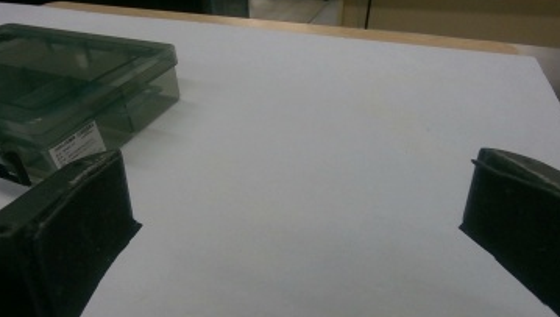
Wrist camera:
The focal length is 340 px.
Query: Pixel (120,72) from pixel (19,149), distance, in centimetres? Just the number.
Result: 8.1
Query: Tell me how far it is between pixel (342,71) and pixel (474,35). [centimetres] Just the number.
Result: 132.0
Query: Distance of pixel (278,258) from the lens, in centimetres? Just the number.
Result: 16.9
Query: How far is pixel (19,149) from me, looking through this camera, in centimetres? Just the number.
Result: 19.4
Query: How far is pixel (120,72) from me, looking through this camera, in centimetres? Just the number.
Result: 23.7
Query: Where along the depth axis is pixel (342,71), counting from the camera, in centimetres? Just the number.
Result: 34.0
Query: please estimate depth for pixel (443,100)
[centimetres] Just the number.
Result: 28.8
